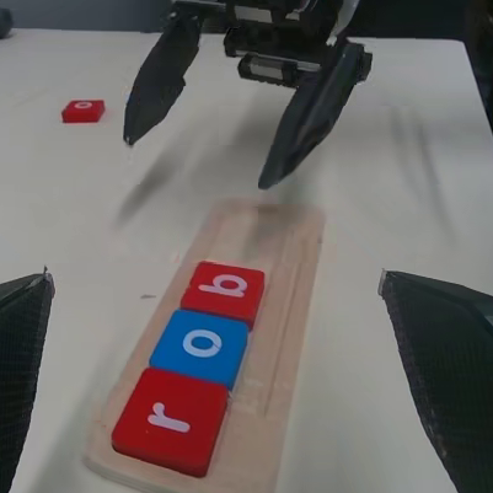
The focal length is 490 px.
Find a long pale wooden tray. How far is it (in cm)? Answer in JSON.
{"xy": [273, 240], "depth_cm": 23.3}
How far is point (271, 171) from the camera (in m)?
0.23
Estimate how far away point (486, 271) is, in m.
0.22
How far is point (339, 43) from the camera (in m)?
0.23
